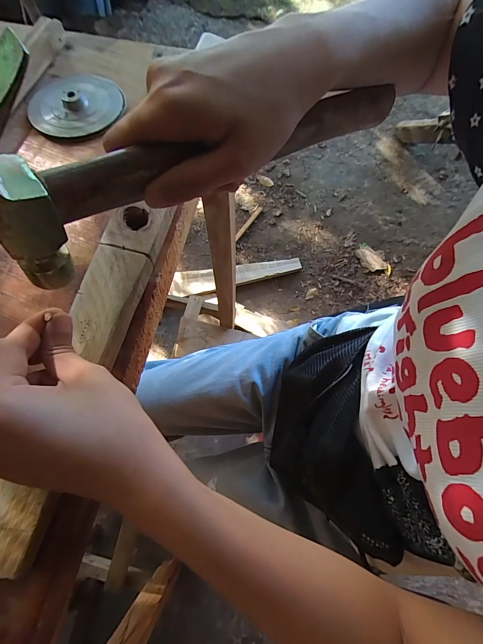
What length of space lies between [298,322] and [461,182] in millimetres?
941

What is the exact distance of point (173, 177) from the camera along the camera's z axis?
16.4 cm

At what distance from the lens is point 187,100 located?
0.146m

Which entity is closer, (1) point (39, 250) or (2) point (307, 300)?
(1) point (39, 250)

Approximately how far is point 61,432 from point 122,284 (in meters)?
0.115

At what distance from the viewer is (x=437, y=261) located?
20.3cm

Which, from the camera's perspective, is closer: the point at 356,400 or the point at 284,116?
the point at 284,116

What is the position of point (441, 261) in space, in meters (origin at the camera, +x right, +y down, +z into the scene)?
(0.133, -0.040, 0.200)

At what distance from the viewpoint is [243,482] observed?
1.466 feet

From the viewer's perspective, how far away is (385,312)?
41.3cm

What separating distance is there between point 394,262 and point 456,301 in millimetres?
1195

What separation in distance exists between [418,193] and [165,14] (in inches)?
60.78

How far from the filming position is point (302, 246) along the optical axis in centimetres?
129.0

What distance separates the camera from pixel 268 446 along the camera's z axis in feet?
1.466

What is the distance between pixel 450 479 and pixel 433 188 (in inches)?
59.32

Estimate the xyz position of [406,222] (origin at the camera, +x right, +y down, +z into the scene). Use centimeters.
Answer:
(70.6, -42.4, 128.7)

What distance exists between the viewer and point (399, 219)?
129.5cm

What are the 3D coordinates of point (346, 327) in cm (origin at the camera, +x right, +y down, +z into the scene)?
(14.6, 0.7, 42.1)

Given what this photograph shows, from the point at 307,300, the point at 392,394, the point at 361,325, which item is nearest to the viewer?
the point at 392,394

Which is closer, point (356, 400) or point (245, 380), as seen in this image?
point (356, 400)

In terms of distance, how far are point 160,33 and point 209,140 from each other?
6.704 feet

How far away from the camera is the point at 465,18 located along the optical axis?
0.211 metres

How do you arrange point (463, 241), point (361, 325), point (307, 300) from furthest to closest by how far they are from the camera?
1. point (307, 300)
2. point (361, 325)
3. point (463, 241)
